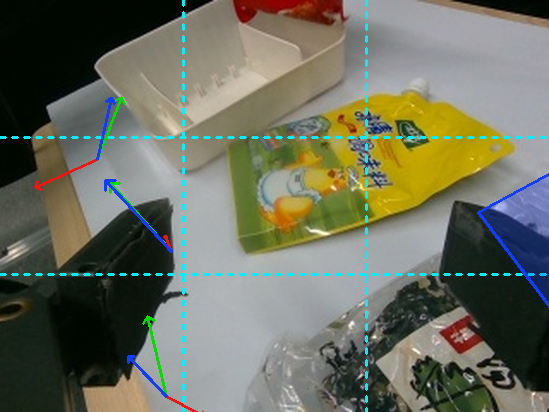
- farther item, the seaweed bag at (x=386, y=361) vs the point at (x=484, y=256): The seaweed bag at (x=386, y=361)
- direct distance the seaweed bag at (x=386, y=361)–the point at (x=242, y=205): 0.161 m
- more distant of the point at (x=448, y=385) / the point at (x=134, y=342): The point at (x=448, y=385)
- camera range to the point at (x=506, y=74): 0.354 m
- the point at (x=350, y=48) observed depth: 0.454 m
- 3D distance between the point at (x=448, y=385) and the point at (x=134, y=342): 0.149 m
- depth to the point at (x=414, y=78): 0.384 m
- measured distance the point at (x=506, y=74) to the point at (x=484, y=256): 0.352 m
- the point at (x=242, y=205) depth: 0.298 m
